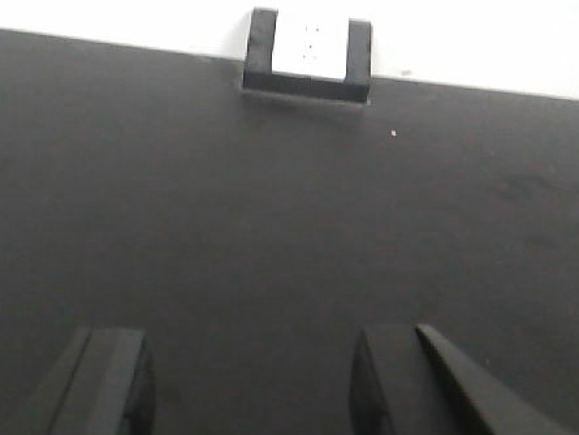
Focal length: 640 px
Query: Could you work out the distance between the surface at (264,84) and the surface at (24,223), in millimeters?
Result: Between the surface at (264,84) and the surface at (24,223), the distance is 347 mm.
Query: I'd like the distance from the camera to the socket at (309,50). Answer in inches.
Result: The estimated depth of the socket at (309,50) from the camera is 29.8 in.
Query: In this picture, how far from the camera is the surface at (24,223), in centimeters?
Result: The surface at (24,223) appears at a camera distance of 50.2 cm.
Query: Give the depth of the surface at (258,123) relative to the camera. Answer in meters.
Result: Along the camera's viewing axis, the surface at (258,123) is 0.692 m out.
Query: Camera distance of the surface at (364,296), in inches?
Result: Seen from the camera, the surface at (364,296) lies at a depth of 19.3 in.
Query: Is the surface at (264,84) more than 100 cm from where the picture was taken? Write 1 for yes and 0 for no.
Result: 0
